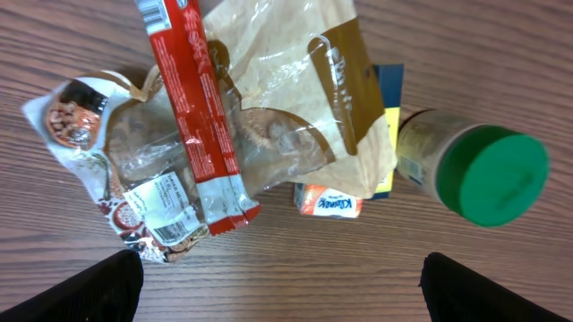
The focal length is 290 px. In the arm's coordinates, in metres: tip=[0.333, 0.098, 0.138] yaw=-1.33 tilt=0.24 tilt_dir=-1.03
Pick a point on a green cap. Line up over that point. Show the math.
Green cap: at (494, 165)
Where the gripper would land: (252, 169)
Gap right in the image ≈ 0.148 m
Gap up in the image ≈ 0.000 m
Image right, in the arm's axes = (cos(yaw), sin(yaw)) = (cos(-1.33), sin(-1.33)) = (0.238, -0.971)
Image up, in the arm's axes = (-sin(yaw), cos(yaw)) = (0.971, 0.238)
Move = gap right × image right + gap up × image up = 0.148 × (0.238, -0.971) + 0.000 × (0.971, 0.238) = (0.035, -0.144) m
Target = tip + move = (0.333, 0.098) + (0.035, -0.144) = (0.368, -0.046) m
Length of the move = √(0.035² + (-0.144)²) = 0.148 m
Lined up already (within 0.02 m)? 0.148 ≥ 0.02, so no
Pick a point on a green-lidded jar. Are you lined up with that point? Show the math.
Green-lidded jar: at (476, 164)
Where the gripper would land: (252, 169)
Gap right in the image ≈ 0.135 m
Gap up in the image ≈ 0.002 m
Image right, in the arm's axes = (cos(yaw), sin(yaw)) = (cos(-1.33), sin(-1.33)) = (0.238, -0.971)
Image up, in the arm's axes = (-sin(yaw), cos(yaw)) = (0.971, 0.238)
Move = gap right × image right + gap up × image up = 0.135 × (0.238, -0.971) + 0.002 × (0.971, 0.238) = (0.034, -0.131) m
Target = tip + move = (0.333, 0.098) + (0.034, -0.131) = (0.367, -0.033) m
Length of the move = √(0.034² + (-0.131)²) = 0.135 m
Lined up (within 0.02 m)? 0.135 ≥ 0.02, so no
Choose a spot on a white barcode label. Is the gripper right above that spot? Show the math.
White barcode label: at (158, 16)
Where the gripper would land: (252, 169)
Gap right in the image ≈ -0.044 m
Gap up in the image ≈ 0.083 m
Image right, in the arm's axes = (cos(yaw), sin(yaw)) = (cos(-1.33), sin(-1.33)) = (0.238, -0.971)
Image up, in the arm's axes = (-sin(yaw), cos(yaw)) = (0.971, 0.238)
Move = gap right × image right + gap up × image up = -0.044 × (0.238, -0.971) + 0.083 × (0.971, 0.238) = (0.070, 0.062) m
Target = tip + move = (0.333, 0.098) + (0.070, 0.062) = (0.403, 0.160) m
Length of the move = √(0.070² + 0.062²) = 0.094 m
Lined up (within 0.02 m)? 0.094 ≥ 0.02, so no
